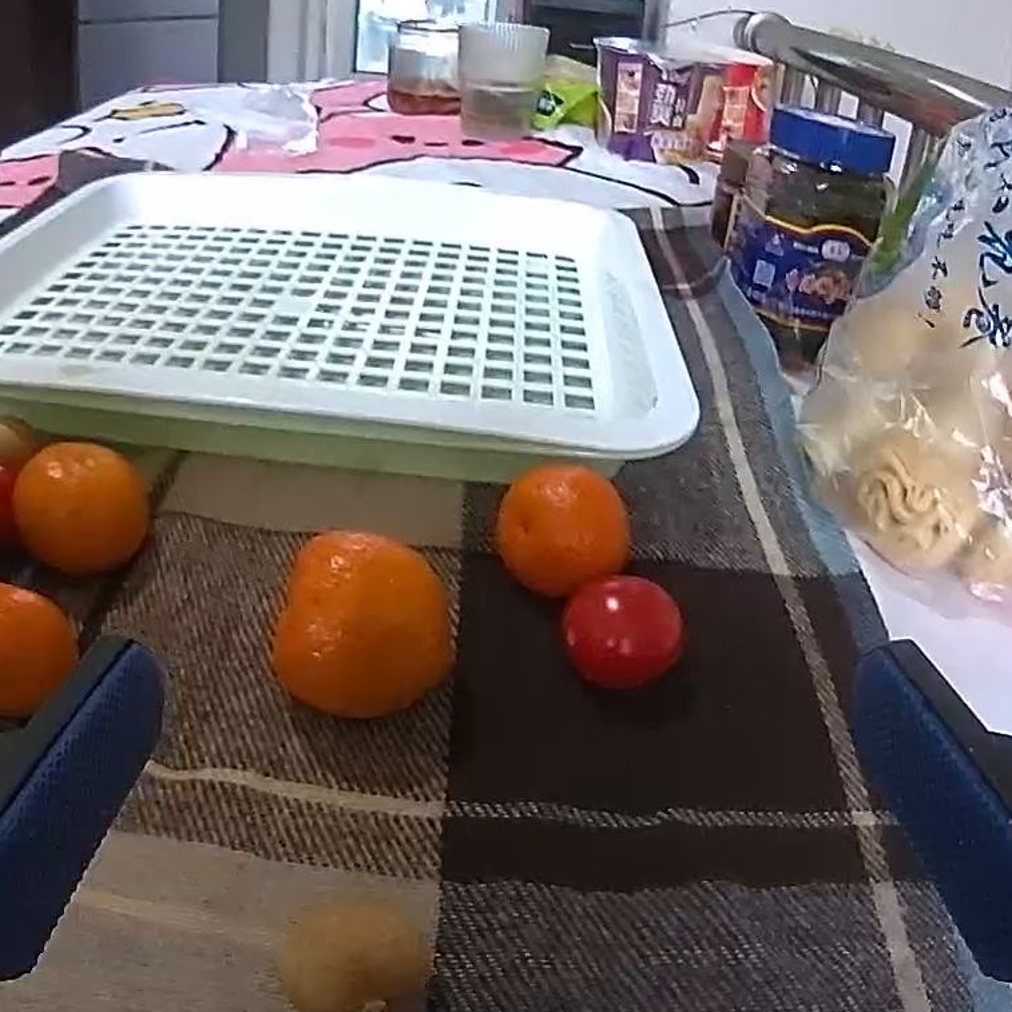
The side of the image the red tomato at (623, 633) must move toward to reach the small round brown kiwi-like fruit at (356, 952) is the left.
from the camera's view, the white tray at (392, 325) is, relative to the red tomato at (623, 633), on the left.
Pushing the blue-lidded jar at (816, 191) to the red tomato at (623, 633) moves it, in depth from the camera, closer
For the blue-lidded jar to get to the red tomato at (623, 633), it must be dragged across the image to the left.
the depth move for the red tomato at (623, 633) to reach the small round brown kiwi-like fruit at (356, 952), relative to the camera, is closer
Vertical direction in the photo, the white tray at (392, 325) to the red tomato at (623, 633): down.
